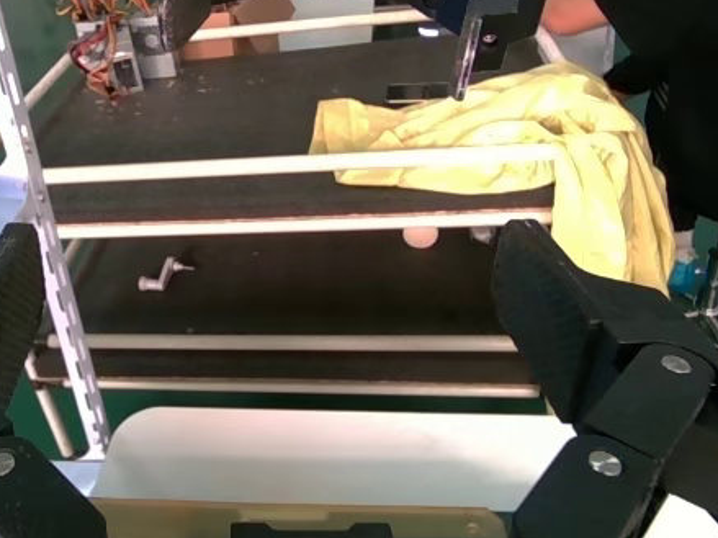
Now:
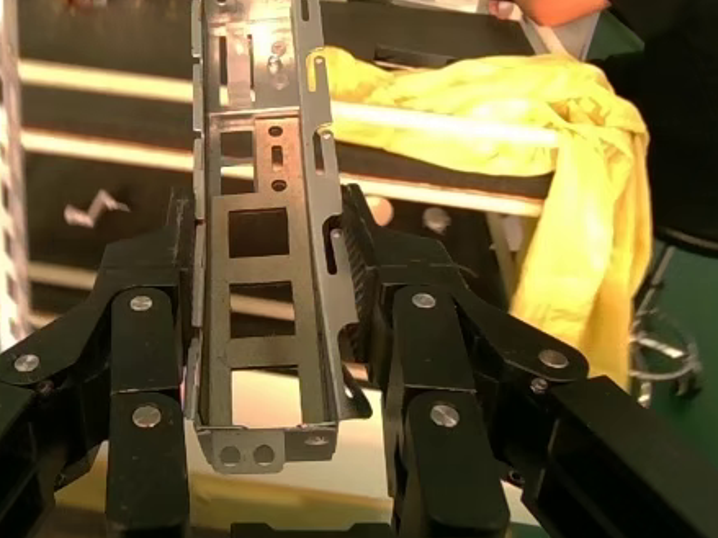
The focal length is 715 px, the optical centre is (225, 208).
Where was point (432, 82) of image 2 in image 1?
[434, 116]
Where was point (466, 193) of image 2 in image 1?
[481, 213]
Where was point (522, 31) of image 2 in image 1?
[534, 42]
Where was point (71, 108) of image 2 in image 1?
[120, 196]
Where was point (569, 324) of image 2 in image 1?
hidden
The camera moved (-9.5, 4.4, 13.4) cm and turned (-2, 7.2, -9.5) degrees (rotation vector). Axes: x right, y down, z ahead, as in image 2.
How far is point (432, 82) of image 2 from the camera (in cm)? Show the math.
In image 1: (434, 116)
Lens distortion: small
Without the rotation = (434, 116) rotated by (2, -7.2, 9.5) degrees = (354, 121)
Parallax in x = 354 - 432 = -78 px
Pixels from centre = 354 - 225 = 129 px
Depth = (focal length * move right - pixels from centre * move ahead) / parallax = (715 * (-9.5) - 129 * 13.4) / (-78) = (-6792.5 - 1728.6) / (-78) = -8521.1 / (-78) = 109.2 cm
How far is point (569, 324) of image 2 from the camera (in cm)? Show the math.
In image 1: hidden, so can't triangulate
Depth ~ 103.4 cm
